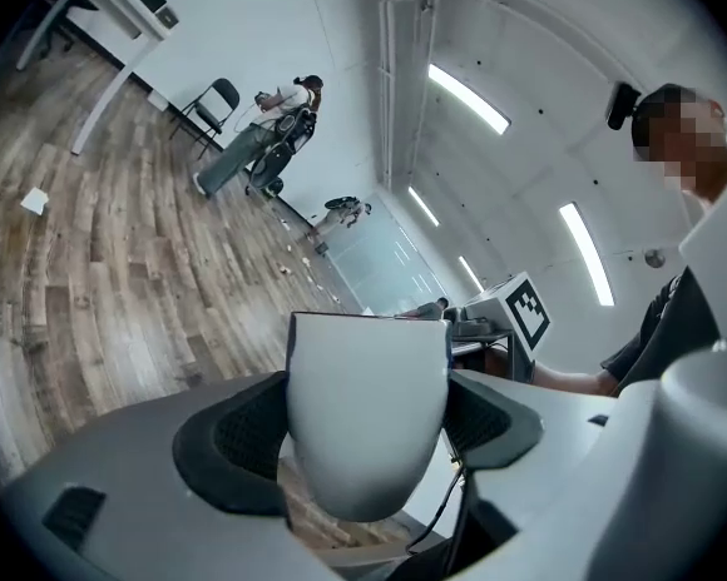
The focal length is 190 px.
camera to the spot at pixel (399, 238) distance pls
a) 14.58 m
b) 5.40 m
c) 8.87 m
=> b)
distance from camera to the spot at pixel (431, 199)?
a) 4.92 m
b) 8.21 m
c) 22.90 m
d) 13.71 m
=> a)
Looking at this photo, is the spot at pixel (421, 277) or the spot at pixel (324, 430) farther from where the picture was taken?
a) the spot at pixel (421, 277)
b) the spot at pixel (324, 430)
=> a)
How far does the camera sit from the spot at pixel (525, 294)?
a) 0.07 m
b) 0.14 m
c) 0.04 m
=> b)
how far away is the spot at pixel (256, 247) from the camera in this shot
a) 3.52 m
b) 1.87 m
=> b)
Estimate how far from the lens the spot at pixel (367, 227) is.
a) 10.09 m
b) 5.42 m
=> b)
